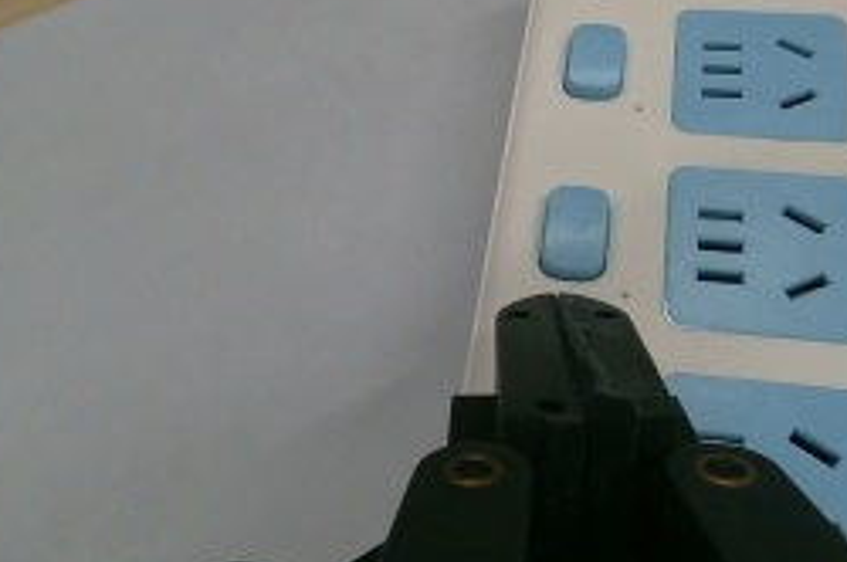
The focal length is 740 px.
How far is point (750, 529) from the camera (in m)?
0.066
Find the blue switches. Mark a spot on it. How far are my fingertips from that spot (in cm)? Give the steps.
Where the fingertips would meet: pixel (570, 365), depth ~ 11.2 cm
Blue switches: pixel (574, 231), depth ~ 12.8 cm
Ahead = object depth - fingertip depth = 12.8 - 11.2 = 1.6 cm
Right of the fingertips ~ 0.2 cm
Down from the fingertips ~ -2.3 cm
Distance = sqrt(ahead**2 + right**2 + down**2) = sqrt(1.6**2 + 0.2**2 + (-2.3)**2) = 2.8 cm
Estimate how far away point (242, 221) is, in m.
0.174
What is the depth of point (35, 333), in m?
0.164
